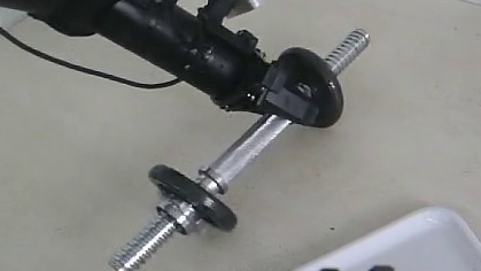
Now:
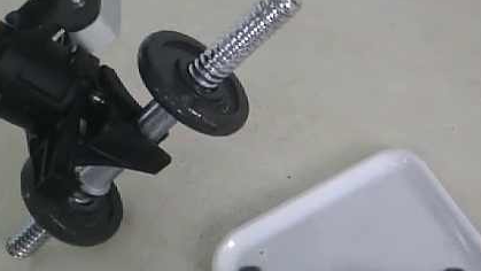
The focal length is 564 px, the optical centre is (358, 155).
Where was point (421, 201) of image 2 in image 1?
[461, 260]
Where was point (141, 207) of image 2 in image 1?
[191, 250]
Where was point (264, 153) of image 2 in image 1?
[310, 204]
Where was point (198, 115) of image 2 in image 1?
moved
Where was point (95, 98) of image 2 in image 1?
moved
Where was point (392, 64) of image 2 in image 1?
[434, 125]
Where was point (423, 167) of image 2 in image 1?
[463, 226]
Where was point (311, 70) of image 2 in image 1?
[357, 127]
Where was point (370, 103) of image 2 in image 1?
[412, 161]
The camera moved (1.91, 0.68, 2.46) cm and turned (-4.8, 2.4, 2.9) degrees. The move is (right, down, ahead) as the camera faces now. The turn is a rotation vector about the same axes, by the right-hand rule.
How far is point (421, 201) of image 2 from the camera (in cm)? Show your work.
In image 1: (461, 260)
Lens distortion: small
Without the rotation = (461, 260) rotated by (4.8, -2.4, -2.9) degrees = (440, 207)
Parallax in x = 440 - 421 = 19 px
Pixels from centre = 440 - 358 = 82 px
Depth = (focal length · move right - pixels from centre · move ahead) / parallax = (564 · 1.91 - 82 · 2.46) / 19 = (1077.24 - 201.72) / 19 = 875.52 / 19 = 46.1 cm
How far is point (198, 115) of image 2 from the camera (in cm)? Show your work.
In image 1: it moved, so can't triangulate
Estimated depth ≈ 35.4 cm
